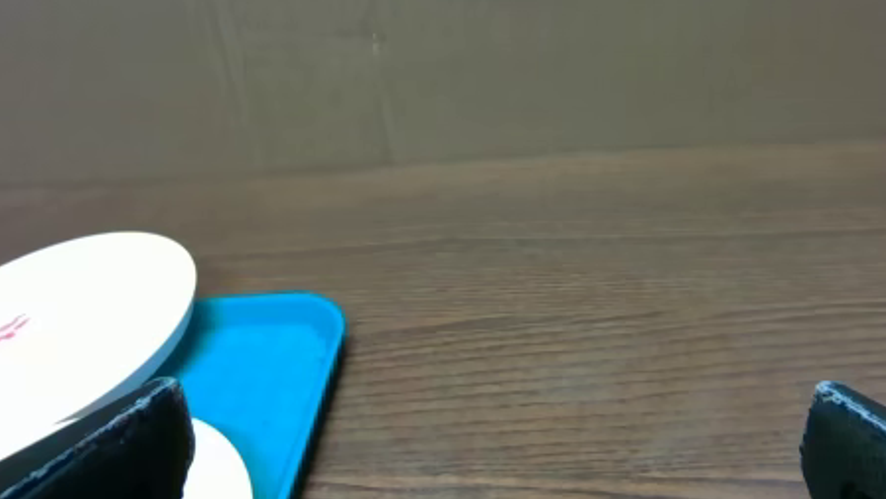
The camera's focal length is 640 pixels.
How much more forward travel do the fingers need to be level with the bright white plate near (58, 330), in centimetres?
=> 27.0 centimetres
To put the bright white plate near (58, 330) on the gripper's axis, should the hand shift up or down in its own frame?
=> down
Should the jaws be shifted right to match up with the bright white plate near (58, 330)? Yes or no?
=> no
